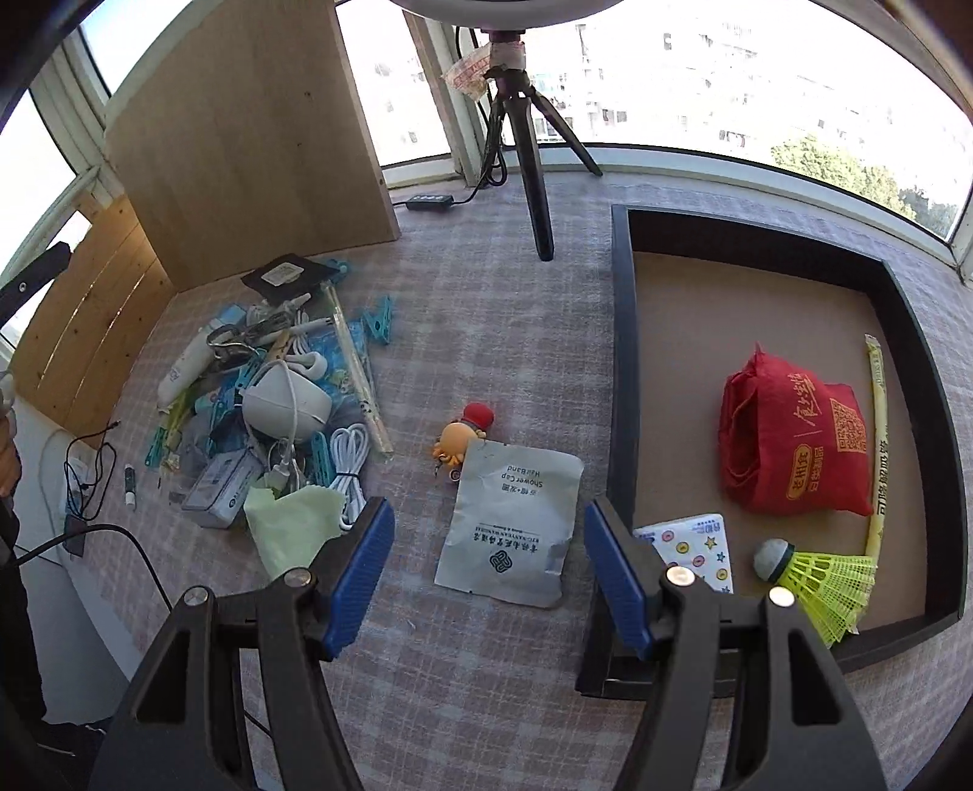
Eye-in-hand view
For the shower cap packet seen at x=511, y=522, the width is 7.4cm.
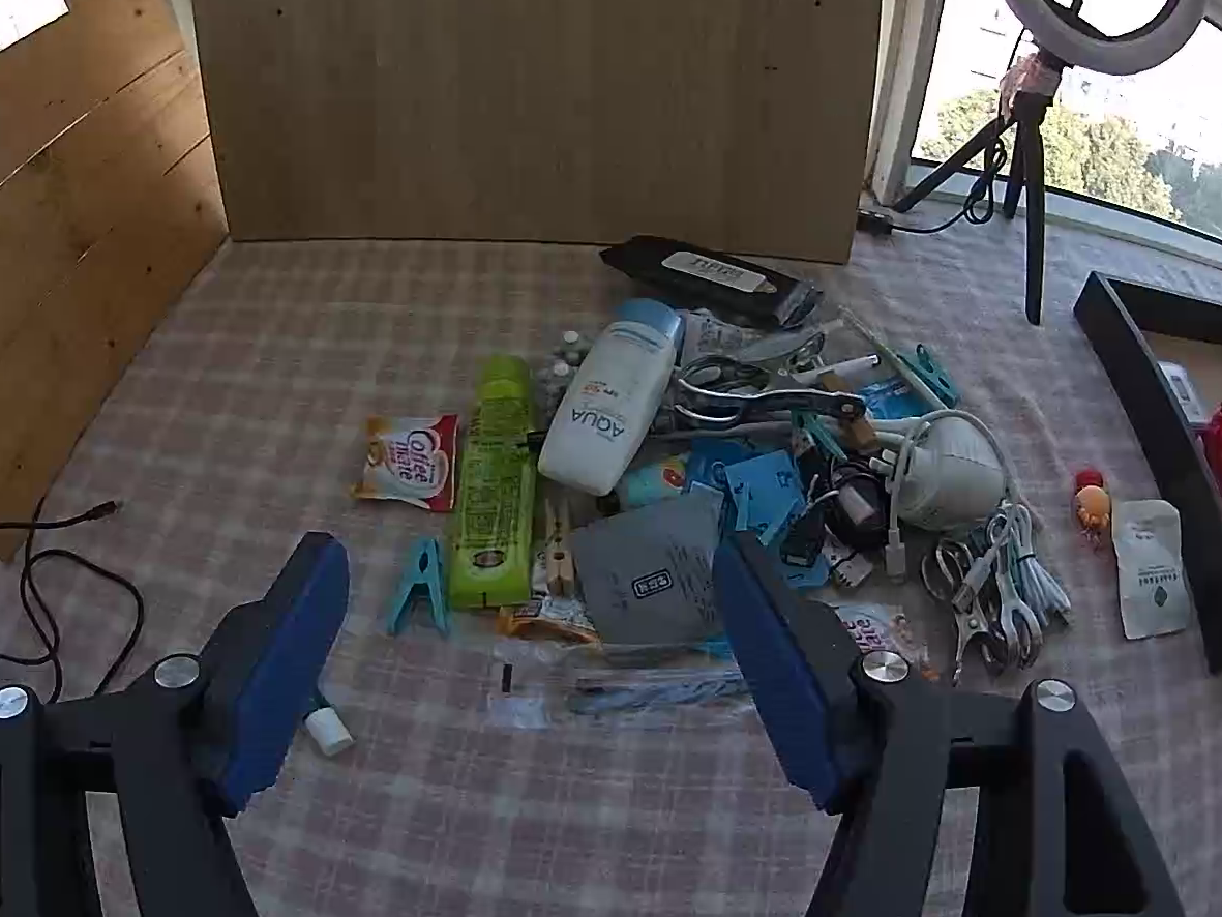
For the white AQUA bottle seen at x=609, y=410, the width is 4.7cm.
